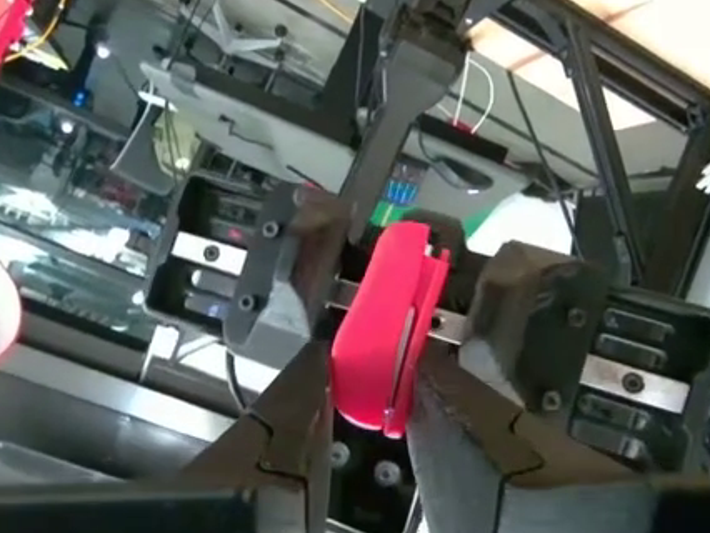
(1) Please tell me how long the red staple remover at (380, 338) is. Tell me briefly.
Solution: I make the red staple remover at (380, 338) about 41 millimetres.
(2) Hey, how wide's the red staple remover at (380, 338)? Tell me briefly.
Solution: Something like 16 millimetres.
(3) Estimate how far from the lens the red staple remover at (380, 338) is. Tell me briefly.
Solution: About 100 millimetres from the camera.
